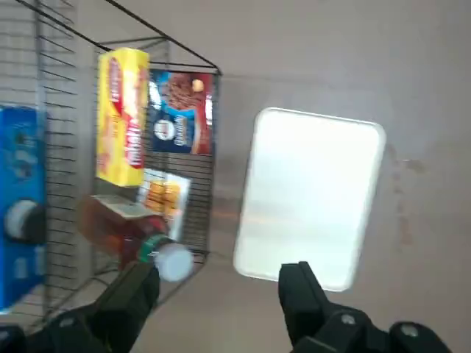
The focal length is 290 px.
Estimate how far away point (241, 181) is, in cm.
62.5
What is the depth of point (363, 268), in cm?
63.3
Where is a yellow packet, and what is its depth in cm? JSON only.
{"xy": [123, 80], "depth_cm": 39.8}
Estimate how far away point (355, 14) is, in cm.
56.2
